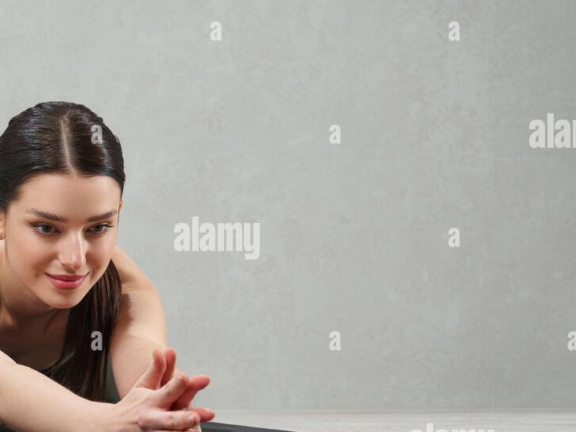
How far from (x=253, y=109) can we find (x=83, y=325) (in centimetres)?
199

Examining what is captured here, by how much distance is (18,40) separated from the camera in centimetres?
343

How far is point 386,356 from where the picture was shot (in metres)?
3.50

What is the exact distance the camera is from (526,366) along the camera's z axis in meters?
3.60

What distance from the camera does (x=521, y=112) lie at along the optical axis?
3748 mm

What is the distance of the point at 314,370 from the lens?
135 inches

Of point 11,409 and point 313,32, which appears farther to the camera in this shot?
point 313,32

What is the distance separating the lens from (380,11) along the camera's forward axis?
3683 millimetres

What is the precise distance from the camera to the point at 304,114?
140 inches

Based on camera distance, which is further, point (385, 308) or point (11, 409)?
point (385, 308)

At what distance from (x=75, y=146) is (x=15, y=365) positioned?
32cm

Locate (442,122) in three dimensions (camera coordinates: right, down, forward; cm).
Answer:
(56, -34, 368)

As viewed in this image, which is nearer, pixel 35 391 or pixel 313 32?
pixel 35 391

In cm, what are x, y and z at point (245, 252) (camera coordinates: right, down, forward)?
(-15, 13, 345)

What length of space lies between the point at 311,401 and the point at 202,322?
47 cm

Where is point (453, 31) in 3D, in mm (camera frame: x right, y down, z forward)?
(605, -677, 3732)

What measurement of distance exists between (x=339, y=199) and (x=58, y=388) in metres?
2.38

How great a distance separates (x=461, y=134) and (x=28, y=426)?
2.70m

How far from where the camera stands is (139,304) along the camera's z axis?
5.36 feet

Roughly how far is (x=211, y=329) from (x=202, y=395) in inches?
10.2

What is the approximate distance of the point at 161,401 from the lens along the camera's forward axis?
110 centimetres
